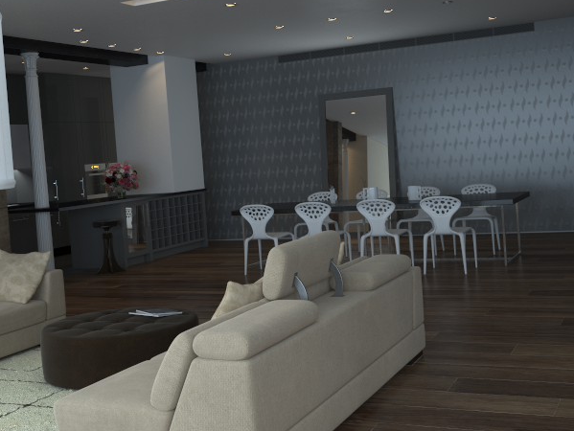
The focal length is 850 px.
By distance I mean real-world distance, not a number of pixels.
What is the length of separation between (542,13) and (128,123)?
6.14 meters

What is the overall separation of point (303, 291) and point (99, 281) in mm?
6622

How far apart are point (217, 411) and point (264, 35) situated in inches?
338

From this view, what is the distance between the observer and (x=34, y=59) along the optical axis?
10.5m

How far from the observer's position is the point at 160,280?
33.1ft

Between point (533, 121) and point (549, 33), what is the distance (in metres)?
1.25

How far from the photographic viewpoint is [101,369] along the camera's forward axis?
203 inches

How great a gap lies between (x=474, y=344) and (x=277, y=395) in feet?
8.83

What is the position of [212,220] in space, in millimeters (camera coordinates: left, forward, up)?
(1285, 14545, -89)

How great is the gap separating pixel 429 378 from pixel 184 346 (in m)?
2.12

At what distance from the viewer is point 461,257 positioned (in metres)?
10.3

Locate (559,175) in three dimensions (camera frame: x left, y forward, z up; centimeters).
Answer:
(-384, 1222, 57)

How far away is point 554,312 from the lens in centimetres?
677

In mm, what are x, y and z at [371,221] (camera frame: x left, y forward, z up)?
(-915, 9322, -66)

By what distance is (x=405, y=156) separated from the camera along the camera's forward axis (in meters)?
13.1

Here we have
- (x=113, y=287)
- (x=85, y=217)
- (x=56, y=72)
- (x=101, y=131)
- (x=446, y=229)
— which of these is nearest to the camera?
(x=446, y=229)

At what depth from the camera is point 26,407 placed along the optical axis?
16.2 feet

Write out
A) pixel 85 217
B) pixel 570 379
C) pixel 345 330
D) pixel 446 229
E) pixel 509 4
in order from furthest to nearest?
1. pixel 85 217
2. pixel 509 4
3. pixel 446 229
4. pixel 570 379
5. pixel 345 330

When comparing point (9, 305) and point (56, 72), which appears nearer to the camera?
point (9, 305)

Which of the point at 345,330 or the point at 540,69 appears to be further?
the point at 540,69

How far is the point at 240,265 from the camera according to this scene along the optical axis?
1093cm

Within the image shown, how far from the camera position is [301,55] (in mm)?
13753

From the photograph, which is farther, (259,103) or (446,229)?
(259,103)
